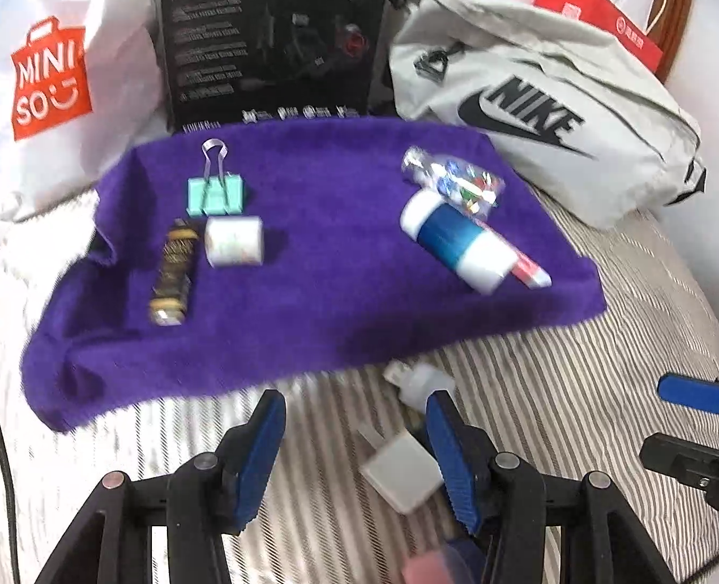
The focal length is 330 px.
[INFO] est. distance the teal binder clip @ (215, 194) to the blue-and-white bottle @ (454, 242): 0.168 m.
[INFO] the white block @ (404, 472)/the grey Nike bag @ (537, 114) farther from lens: The grey Nike bag.
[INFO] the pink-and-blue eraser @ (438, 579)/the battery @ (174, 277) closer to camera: The pink-and-blue eraser.
